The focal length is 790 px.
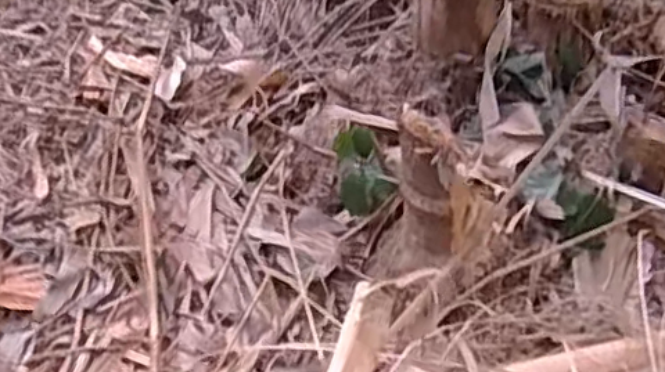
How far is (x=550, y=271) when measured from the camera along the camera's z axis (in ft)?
3.28

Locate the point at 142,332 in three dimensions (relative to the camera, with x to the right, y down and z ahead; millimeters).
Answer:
(-248, 191, 1063)

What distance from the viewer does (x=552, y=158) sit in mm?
1040

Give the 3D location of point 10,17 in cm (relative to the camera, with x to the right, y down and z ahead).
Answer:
(-72.0, -38.0, 181.9)

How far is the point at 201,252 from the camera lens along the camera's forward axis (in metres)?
1.17

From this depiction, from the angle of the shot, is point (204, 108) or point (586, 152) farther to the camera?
point (204, 108)

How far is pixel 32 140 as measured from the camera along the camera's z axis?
1.41m

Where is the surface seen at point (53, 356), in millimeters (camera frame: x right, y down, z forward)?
(-351, 214, 1037)

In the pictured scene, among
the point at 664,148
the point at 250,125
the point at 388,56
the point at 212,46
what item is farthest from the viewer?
the point at 212,46

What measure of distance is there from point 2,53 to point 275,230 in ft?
2.85

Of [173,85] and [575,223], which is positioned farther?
[173,85]

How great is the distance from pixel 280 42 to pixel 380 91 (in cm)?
35.0

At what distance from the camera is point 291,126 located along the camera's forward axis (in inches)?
55.92

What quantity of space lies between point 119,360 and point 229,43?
2.602 ft

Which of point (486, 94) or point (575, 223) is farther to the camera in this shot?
point (486, 94)

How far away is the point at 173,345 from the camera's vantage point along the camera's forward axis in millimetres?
1056

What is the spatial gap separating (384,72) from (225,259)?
1.255 ft

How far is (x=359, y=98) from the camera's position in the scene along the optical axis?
126.3 centimetres

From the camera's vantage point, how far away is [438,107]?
46.79 inches

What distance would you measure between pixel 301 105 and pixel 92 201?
0.39 m

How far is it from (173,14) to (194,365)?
950mm

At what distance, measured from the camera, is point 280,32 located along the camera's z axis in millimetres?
1542

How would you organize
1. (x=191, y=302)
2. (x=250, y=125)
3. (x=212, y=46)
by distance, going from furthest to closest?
(x=212, y=46) > (x=250, y=125) > (x=191, y=302)
